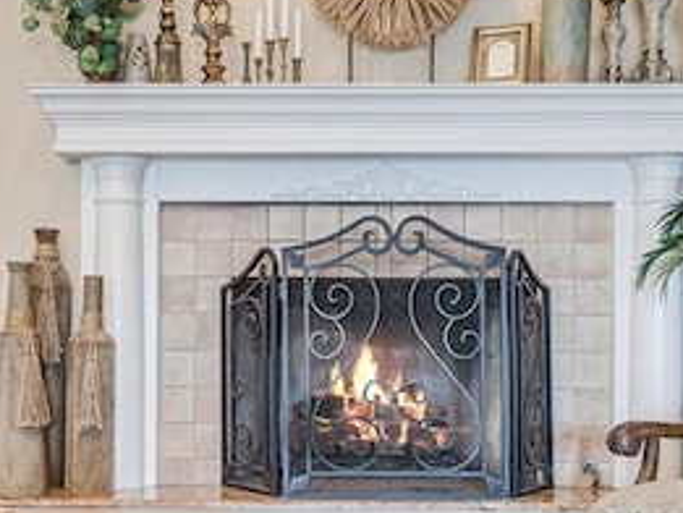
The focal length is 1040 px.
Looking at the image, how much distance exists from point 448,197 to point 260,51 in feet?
2.47

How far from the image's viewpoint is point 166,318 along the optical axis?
3.33 meters

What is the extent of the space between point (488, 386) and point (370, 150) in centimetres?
83

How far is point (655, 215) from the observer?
3.33m

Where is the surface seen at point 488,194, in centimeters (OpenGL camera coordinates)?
(46, 19, -339)

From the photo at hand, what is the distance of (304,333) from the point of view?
334 cm

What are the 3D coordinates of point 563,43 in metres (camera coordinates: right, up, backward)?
(0.67, 0.64, -3.30)

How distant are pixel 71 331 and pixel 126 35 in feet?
3.14

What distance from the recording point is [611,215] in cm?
343

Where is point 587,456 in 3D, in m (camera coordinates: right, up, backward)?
(0.78, -0.65, -3.36)

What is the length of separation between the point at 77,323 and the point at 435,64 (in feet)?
4.62

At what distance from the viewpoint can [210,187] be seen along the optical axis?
3.35 meters

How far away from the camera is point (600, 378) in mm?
3396

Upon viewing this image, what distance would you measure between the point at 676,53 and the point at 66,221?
2008 mm

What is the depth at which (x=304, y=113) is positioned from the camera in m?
3.19

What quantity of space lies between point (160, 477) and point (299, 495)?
478 mm

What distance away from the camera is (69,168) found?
332 cm

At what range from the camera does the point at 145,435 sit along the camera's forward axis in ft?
10.6
